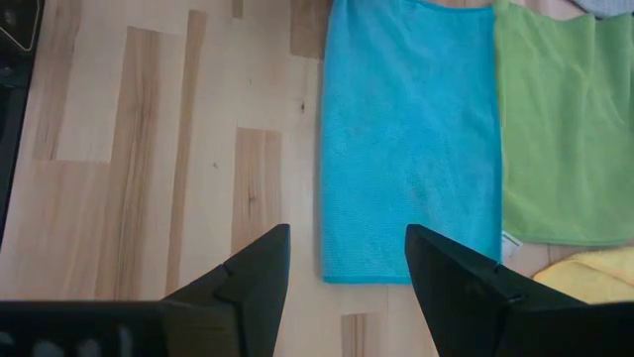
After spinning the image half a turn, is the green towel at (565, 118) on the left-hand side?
yes
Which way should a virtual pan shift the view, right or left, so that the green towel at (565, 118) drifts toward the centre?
right
